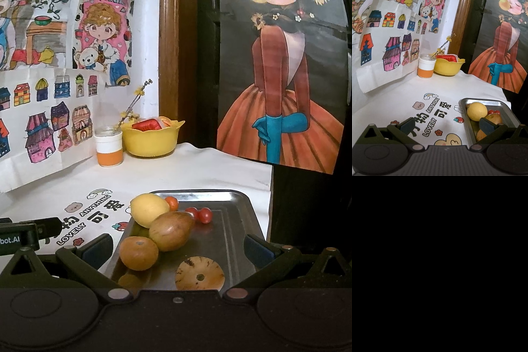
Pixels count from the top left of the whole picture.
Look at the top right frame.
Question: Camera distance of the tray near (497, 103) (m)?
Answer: The depth is 0.361 m.

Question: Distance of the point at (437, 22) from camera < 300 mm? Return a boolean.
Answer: false

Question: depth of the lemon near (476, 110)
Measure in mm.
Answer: The lemon near (476, 110) sits about 252 mm away.

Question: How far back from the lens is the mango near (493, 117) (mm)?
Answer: The camera is 225 mm from the mango near (493, 117).

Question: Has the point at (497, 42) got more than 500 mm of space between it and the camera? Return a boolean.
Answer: true

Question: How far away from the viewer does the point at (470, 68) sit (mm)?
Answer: 895 mm from the camera.

